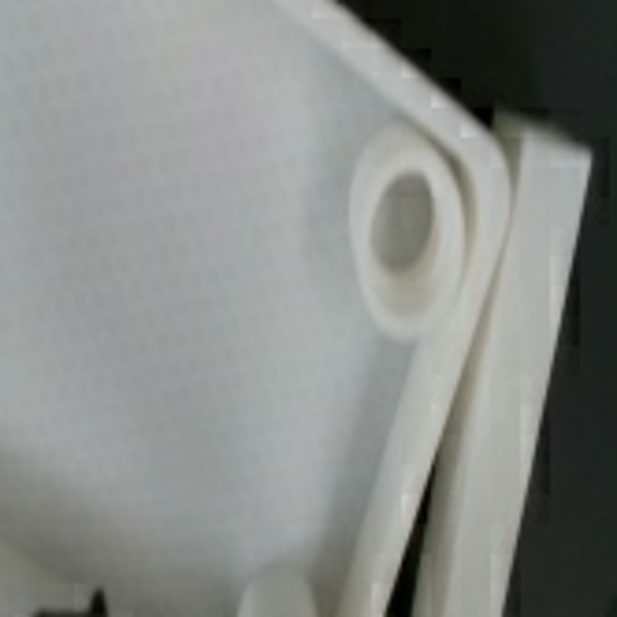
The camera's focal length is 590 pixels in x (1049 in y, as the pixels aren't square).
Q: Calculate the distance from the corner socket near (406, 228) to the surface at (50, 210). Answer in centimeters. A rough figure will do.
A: 12 centimeters
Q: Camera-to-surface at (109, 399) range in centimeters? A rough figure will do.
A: 21 centimeters
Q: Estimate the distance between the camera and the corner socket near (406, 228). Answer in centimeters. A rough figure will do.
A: 20 centimeters
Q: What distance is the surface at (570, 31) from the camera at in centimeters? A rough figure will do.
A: 20 centimeters
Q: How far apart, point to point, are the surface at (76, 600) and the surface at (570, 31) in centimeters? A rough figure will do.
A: 21 centimeters
